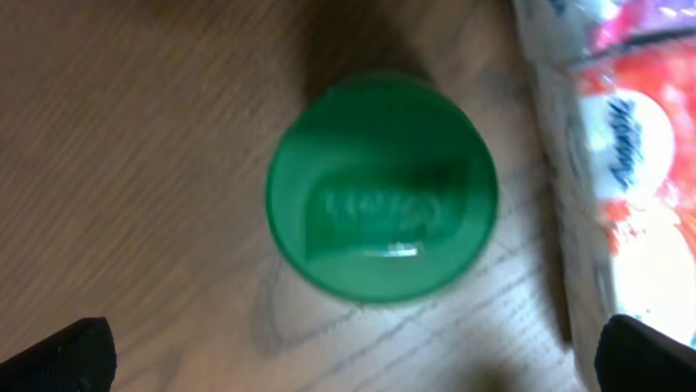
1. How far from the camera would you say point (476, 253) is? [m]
0.121 metres
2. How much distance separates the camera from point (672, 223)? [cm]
13.7 centimetres
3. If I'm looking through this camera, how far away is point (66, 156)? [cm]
21.4 centimetres
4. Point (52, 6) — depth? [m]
0.193 metres
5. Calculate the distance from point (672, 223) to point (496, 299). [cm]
9.7 centimetres
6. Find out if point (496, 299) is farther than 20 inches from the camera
nope
